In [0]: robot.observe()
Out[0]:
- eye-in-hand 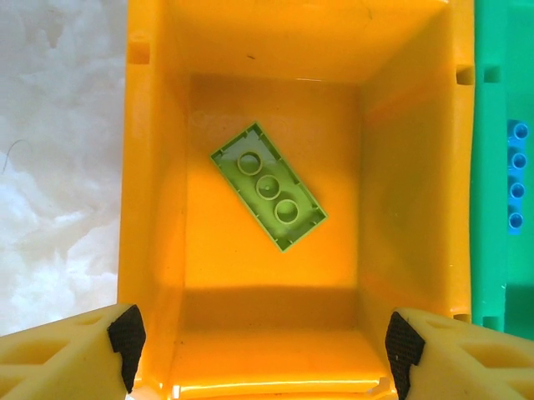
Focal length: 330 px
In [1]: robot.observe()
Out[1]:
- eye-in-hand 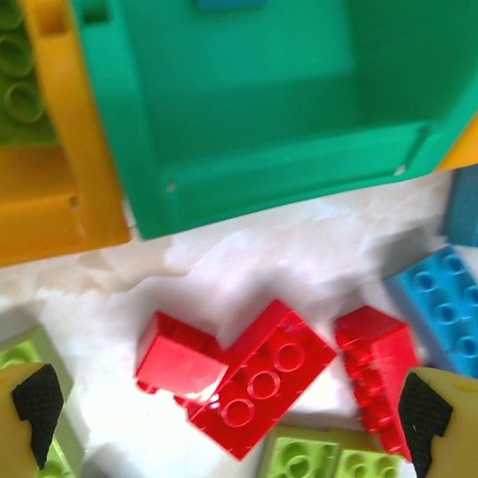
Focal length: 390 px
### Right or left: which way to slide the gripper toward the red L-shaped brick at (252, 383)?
The lateral correction needed for the red L-shaped brick at (252, 383) is to the right.

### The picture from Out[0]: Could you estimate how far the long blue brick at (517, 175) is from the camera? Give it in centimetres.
The z-distance from the camera to the long blue brick at (517, 175) is 17.8 cm.

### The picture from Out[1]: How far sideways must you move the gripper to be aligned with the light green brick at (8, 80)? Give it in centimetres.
The lateral move that lines the hand up with the light green brick at (8, 80) is 7.5 cm left.

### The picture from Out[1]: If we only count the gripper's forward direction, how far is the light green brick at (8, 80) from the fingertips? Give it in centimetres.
Along where the gripper points, the separation between its tips and the light green brick at (8, 80) is 7.3 cm.

